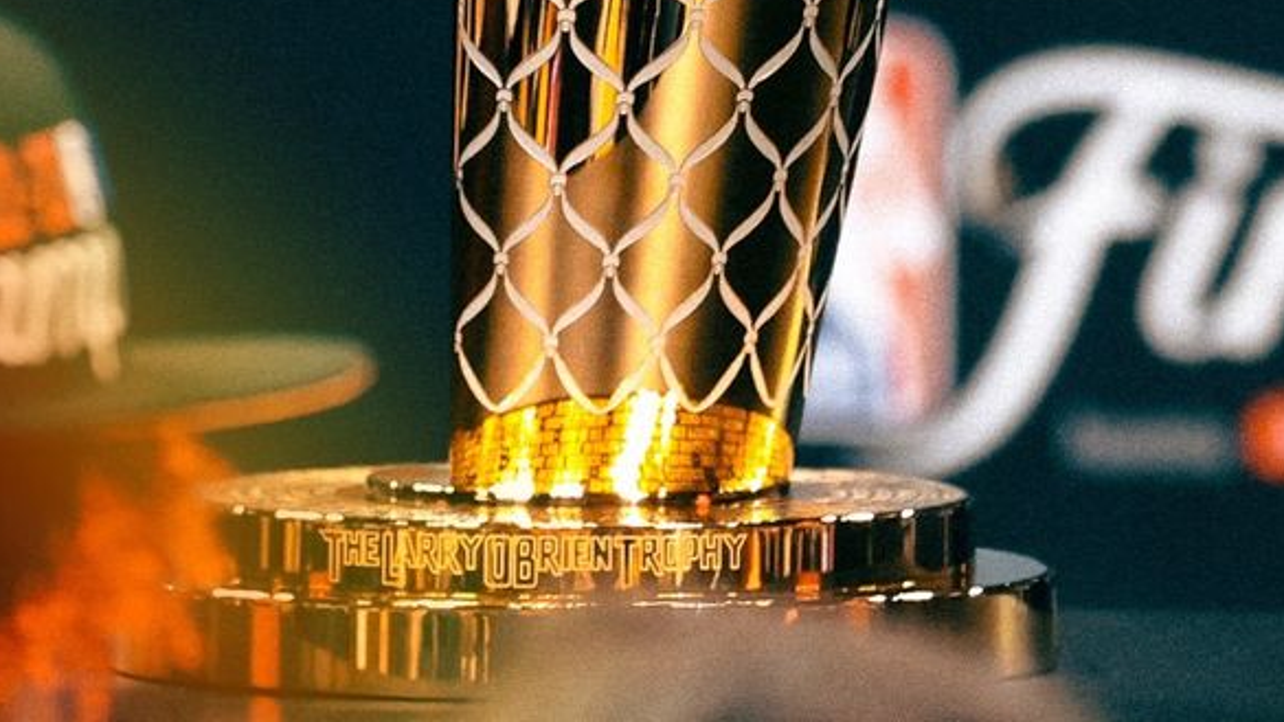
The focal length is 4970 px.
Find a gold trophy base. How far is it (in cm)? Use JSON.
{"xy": [541, 558], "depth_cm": 168.0}
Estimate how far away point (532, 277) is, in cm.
173.5
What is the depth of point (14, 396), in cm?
256.5
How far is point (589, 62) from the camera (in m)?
1.726
